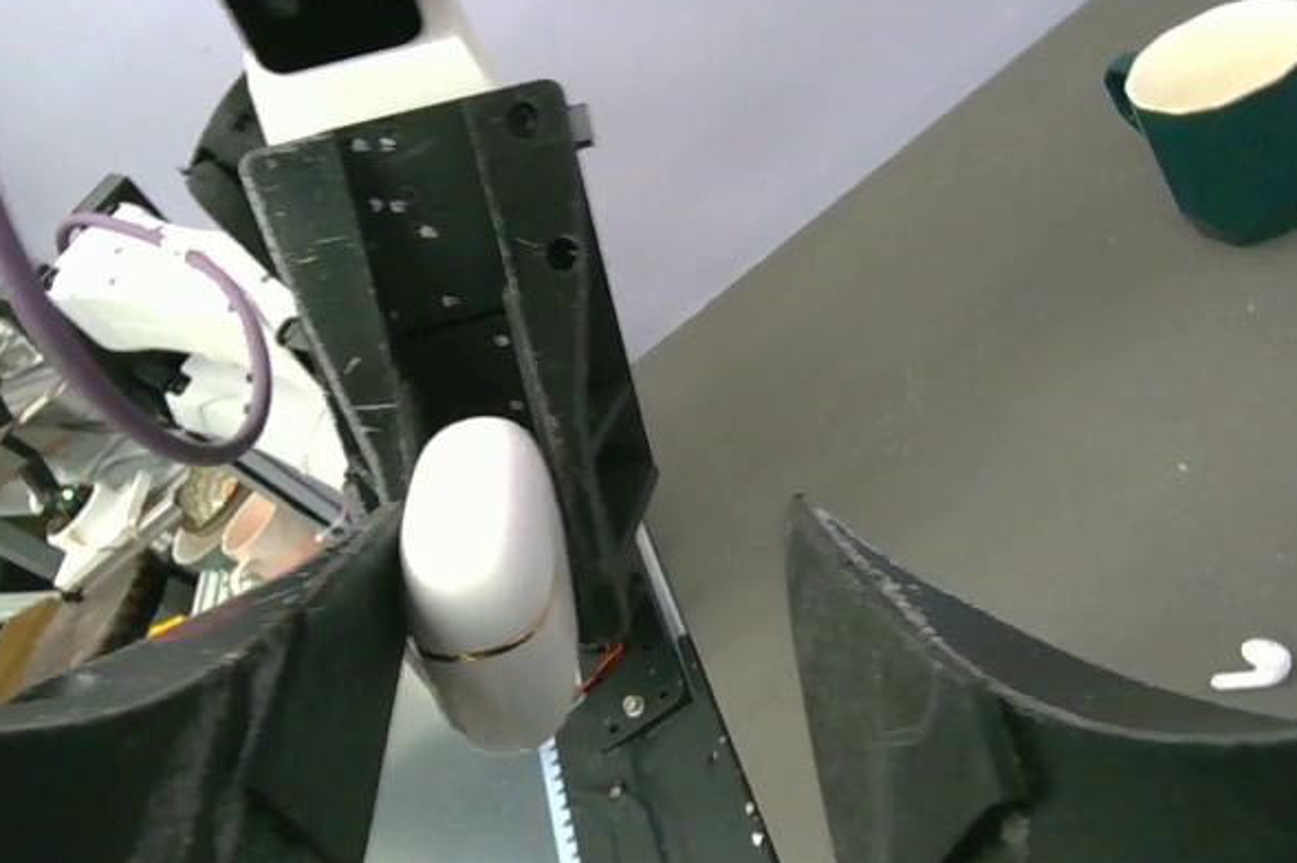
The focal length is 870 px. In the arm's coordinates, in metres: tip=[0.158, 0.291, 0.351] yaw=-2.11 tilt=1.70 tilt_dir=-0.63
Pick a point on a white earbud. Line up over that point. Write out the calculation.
White earbud: pixel (1269, 659)
Spot straight below the gripper: (603, 520)
Error right in the image ≈ 0.115 m
Error up in the image ≈ 0.102 m (as if seen from straight overhead; perspective puts the point's pixel below the landing spot)
Image right, in the arm's axes = (cos(yaw), sin(yaw)) = (cos(-2.11), sin(-2.11)) = (-0.513, -0.858)
Image up, in the arm's axes = (-sin(yaw), cos(yaw)) = (0.858, -0.513)
Move = error right * image right + error up * image up = 0.115 * (-0.513, -0.858) + 0.102 * (0.858, -0.513) = (0.029, -0.151) m
Goal = tip + move = (0.158, 0.291) + (0.029, -0.151) = (0.187, 0.140) m
Distance to move = sqrt(0.029^2 + (-0.151)^2) = 0.154 m
Lined up before the move (within 0.02 m)? 0.154 >= 0.02, so no
